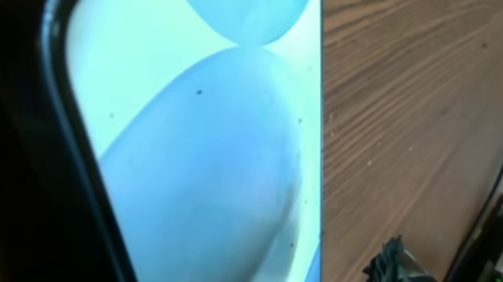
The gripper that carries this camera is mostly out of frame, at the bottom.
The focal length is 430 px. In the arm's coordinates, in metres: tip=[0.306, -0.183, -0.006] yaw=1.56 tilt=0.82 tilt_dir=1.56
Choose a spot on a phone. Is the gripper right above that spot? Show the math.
Phone: pixel (172, 129)
Spot straight below the gripper: (246, 267)
Error right in the image ≈ -0.017 m
Error up in the image ≈ 0.043 m
Image right, in the arm's axes = (cos(yaw), sin(yaw)) = (cos(1.56), sin(1.56)) = (0.011, 1.000)
Image up, in the arm's axes = (-sin(yaw), cos(yaw)) = (-1.000, 0.011)
Move = error right × image right + error up × image up = -0.017 × (0.011, 1.000) + 0.043 × (-1.000, 0.011) = (-0.043, -0.017) m
Target = tip + move = (0.306, -0.183) + (-0.043, -0.017) = (0.263, -0.200) m
Distance to move = √((-0.043)² + (-0.017)²) = 0.046 m
Lined up (within 0.02 m)? 0.046 ≥ 0.02, so no
